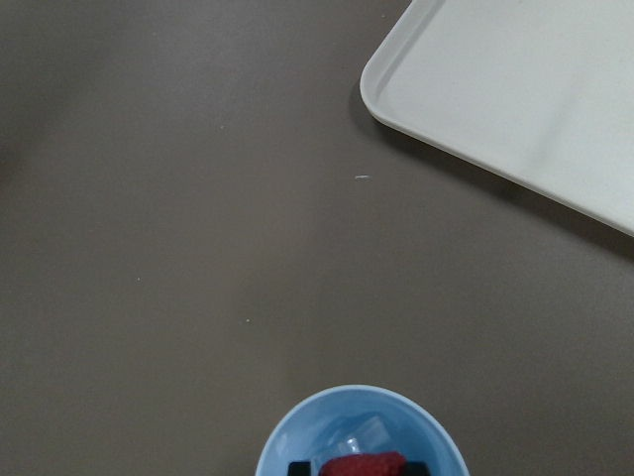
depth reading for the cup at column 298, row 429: 18.4 centimetres
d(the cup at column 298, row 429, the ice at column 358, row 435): 3.5 centimetres
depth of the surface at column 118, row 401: 27.4 centimetres
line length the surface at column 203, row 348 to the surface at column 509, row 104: 24.3 centimetres
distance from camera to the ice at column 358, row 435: 20.5 centimetres
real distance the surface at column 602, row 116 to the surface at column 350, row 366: 21.2 centimetres
